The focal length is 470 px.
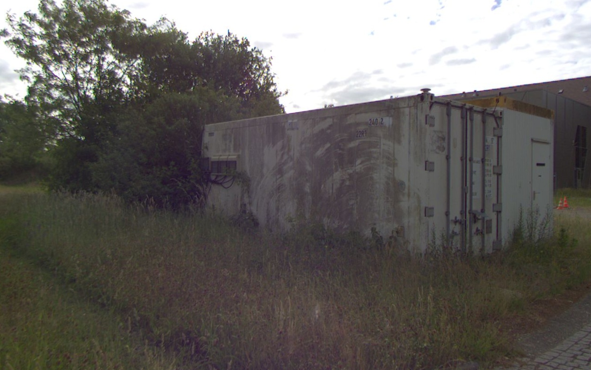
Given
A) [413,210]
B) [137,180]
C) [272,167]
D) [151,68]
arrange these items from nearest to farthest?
1. [413,210]
2. [272,167]
3. [137,180]
4. [151,68]

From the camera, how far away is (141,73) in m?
15.1

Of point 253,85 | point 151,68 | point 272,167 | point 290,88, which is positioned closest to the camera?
point 272,167

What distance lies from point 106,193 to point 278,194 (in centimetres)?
442

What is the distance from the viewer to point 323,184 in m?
8.25

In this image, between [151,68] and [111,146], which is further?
[151,68]

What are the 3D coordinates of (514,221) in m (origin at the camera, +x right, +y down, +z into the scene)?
(3.92, 0.63, 8.69)

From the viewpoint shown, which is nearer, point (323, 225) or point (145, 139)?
point (323, 225)

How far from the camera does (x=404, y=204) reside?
7070 millimetres

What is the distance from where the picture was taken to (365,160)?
7.55 metres

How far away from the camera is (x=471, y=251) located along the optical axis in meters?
7.42

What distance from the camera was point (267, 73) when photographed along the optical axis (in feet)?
55.5

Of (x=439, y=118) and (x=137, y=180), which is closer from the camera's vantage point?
(x=439, y=118)

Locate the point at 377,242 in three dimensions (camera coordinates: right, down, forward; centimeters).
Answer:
(114, 78, 670)

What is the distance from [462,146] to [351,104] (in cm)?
184

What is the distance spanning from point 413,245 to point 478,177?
72.5 inches

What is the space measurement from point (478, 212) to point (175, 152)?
24.4 ft

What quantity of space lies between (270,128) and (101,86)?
672 cm

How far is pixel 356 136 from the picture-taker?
7692 mm

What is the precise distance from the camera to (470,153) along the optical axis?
7.66 m

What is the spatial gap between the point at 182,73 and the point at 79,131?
5.68 metres

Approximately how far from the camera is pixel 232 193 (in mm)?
10208

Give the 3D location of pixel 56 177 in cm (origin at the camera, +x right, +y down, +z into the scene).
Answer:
(-715, -20, 1342)
